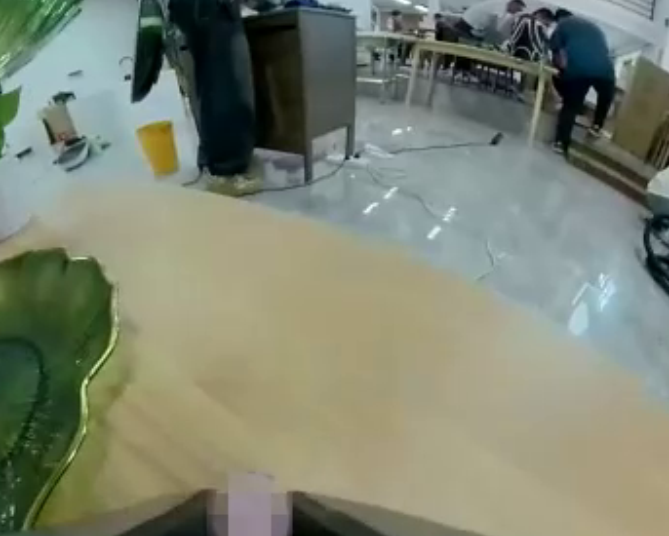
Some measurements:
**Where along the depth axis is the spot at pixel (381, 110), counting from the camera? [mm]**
3101 millimetres.

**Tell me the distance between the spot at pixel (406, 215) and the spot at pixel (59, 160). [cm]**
304.5 centimetres.

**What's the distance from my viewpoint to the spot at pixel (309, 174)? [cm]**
148.2 centimetres.

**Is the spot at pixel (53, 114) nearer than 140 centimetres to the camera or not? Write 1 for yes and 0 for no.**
0

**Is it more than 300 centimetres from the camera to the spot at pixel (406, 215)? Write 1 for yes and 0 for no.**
0

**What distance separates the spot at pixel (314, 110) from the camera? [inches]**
52.5 inches.

